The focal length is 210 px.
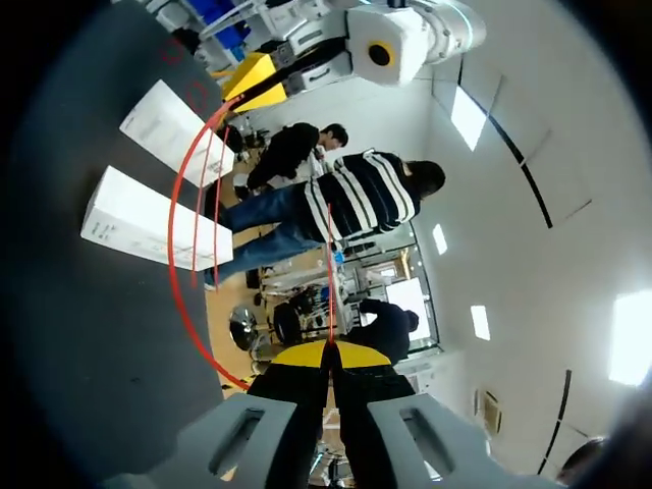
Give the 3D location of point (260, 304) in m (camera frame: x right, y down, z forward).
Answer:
(-0.668, 0.513, 1.894)

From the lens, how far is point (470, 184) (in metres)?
2.384

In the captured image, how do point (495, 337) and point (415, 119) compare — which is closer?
point (495, 337)

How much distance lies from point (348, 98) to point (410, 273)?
4.501m

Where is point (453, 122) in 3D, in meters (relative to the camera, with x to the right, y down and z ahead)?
(1.561, -1.616, 2.063)

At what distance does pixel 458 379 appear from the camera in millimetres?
3203

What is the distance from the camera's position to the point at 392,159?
1048mm

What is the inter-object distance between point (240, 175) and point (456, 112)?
2619mm

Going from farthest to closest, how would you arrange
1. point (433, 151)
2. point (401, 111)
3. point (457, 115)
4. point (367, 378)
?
point (433, 151)
point (401, 111)
point (457, 115)
point (367, 378)

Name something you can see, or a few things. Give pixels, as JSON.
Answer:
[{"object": "tape", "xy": [170, 223]}]

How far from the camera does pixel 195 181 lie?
0.421 meters

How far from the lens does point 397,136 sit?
3.195m

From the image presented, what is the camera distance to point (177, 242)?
25.8cm

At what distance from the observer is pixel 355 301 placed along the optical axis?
77.11 inches

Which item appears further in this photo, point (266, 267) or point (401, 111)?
point (401, 111)

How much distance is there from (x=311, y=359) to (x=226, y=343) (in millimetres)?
1564

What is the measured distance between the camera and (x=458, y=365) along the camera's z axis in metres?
3.345

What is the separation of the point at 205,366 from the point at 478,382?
4272mm
